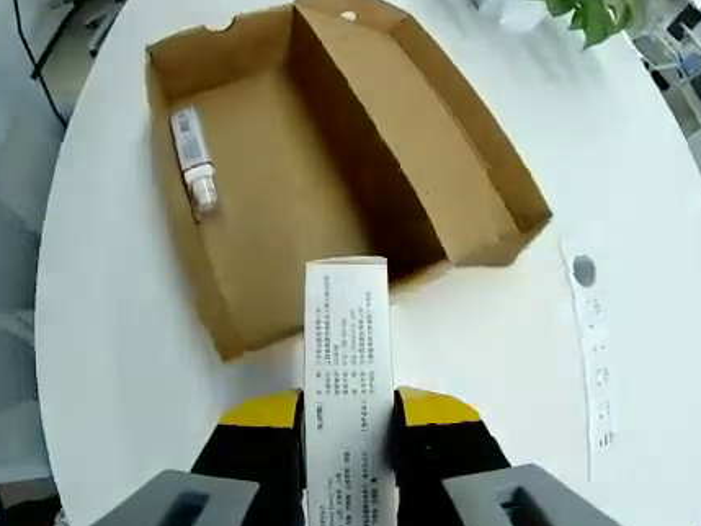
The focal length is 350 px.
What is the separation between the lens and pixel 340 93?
0.860ft

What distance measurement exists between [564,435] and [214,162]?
453mm

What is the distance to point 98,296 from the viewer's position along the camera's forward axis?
0.840ft

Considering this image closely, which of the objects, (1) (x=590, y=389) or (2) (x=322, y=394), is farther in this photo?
(1) (x=590, y=389)

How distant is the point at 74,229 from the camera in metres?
0.266

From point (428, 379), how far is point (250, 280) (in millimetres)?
173

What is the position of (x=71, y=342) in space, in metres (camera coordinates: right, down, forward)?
(-0.262, 0.080, 0.240)

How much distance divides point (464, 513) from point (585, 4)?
55.2 cm

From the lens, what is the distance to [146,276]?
0.268m

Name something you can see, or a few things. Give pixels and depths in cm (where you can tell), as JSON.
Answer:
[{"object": "round socket cover", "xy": [582, 271], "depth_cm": 33.2}, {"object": "white printed carton", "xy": [348, 379], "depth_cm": 10.1}, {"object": "small clear bottle", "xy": [191, 160]}, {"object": "brown cardboard shoe box", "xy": [252, 206], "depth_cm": 29.4}]

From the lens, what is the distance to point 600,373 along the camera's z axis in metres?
0.303

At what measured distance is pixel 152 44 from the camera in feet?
0.757

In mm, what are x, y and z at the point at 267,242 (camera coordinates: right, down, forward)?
(-71, -17, 288)

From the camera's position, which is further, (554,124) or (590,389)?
(554,124)

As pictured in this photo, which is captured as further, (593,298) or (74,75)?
(74,75)

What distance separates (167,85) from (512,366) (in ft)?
1.454

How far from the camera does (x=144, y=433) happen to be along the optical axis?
23.3cm

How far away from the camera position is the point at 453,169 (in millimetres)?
276
